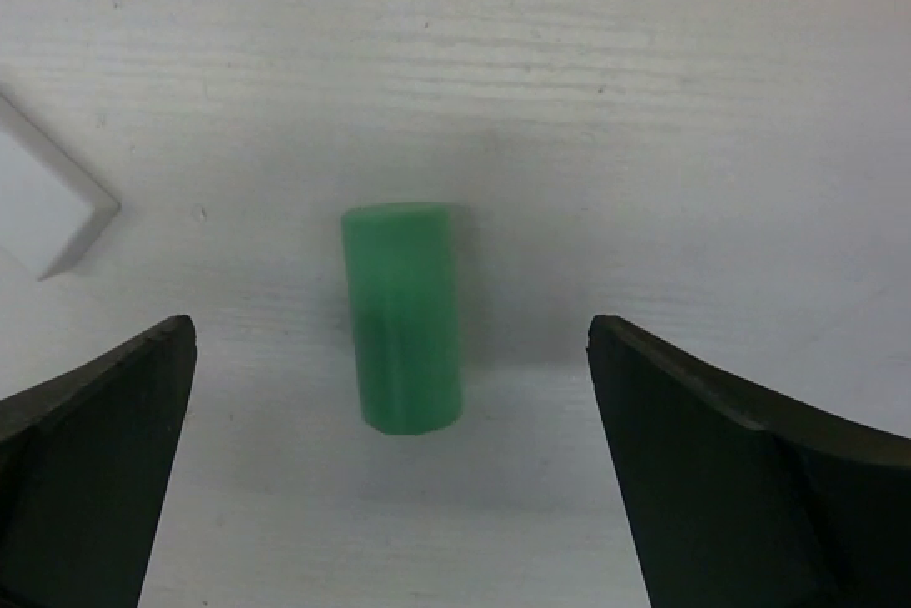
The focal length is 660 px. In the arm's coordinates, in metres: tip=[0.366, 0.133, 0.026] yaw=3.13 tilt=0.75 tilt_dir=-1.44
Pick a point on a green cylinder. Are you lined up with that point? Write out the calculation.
Green cylinder: pixel (397, 244)
Going straight down, the gripper lands at: (405, 299)
Error right in the image ≈ -0.002 m
Error up in the image ≈ 0.014 m
Image right, in the arm's axes = (cos(yaw), sin(yaw)) = (cos(3.13), sin(3.13)) = (-1.000, 0.012)
Image up, in the arm's axes = (-sin(yaw), cos(yaw)) = (-0.012, -1.000)
Move = error right × image right + error up × image up = -0.002 × (-1.000, 0.012) + 0.014 × (-0.012, -1.000) = (0.002, -0.014) m
Target = tip + move = (0.366, 0.133) + (0.002, -0.014) = (0.368, 0.119) m
Distance to move = √(0.002² + (-0.014)²) = 0.014 m
Lined up (within 0.02 m)? 0.014 < 0.02, so yes
